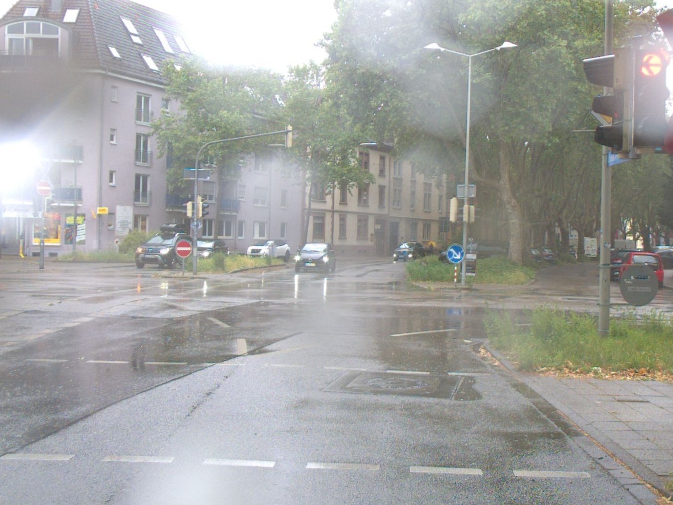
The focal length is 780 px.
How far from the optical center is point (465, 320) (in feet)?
90.0

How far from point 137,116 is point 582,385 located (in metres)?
51.6

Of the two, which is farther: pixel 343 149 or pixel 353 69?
pixel 343 149

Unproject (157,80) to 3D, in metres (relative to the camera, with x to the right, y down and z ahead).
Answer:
(-13.00, -11.88, 57.20)

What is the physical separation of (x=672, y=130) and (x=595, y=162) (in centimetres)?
72

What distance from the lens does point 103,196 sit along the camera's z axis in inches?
2106

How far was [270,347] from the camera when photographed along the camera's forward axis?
1058 cm

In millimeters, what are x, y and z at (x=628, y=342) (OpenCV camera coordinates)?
(3876, 1146, 10330)

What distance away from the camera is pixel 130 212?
5561 centimetres

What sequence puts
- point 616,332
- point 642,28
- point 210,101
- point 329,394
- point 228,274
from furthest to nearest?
point 210,101 > point 228,274 > point 616,332 > point 329,394 > point 642,28

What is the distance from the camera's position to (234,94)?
53.1 meters

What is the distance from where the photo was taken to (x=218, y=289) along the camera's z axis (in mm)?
30223

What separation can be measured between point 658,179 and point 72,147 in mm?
50525

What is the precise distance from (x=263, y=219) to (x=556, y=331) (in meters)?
58.2

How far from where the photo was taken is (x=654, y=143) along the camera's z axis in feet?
22.6

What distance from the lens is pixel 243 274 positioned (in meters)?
34.4

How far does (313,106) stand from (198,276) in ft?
124

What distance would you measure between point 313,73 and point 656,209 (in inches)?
2344

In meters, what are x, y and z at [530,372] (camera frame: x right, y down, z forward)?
(2.27, 1.34, 9.15)

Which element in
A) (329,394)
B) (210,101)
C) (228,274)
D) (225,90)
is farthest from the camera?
(225,90)

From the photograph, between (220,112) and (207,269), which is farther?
(220,112)

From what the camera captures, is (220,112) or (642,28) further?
(220,112)

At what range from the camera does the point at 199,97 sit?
52.2 metres
